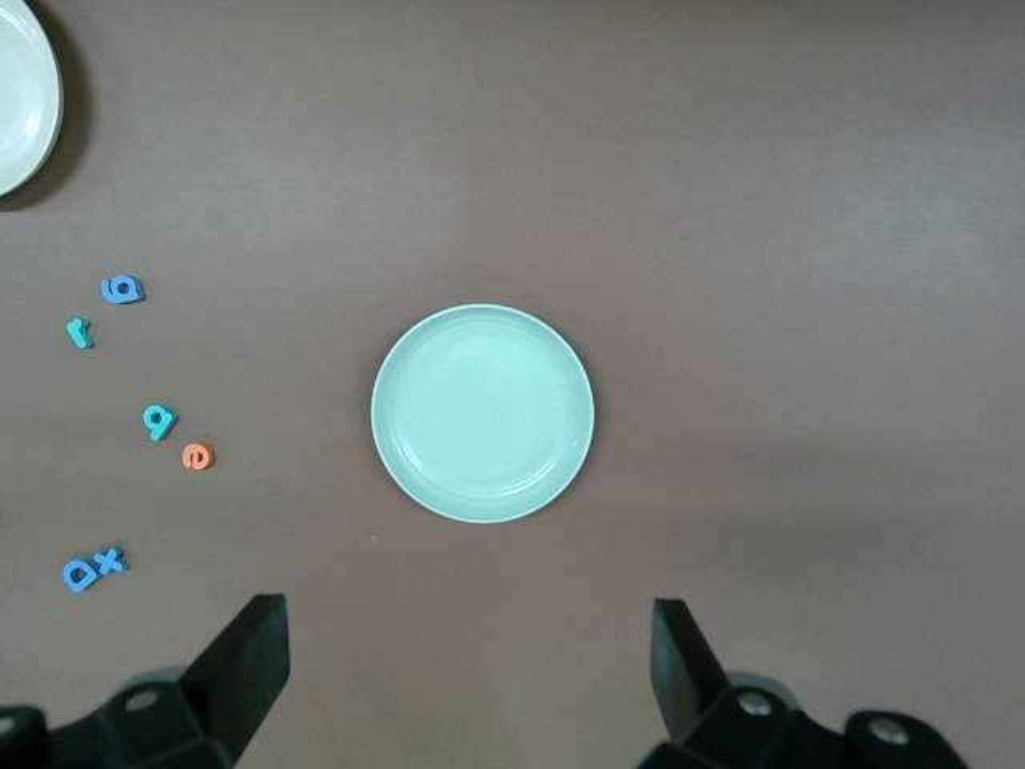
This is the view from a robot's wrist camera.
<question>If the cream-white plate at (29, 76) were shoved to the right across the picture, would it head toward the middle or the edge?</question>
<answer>the middle</answer>
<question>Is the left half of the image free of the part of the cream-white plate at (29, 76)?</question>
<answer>no</answer>
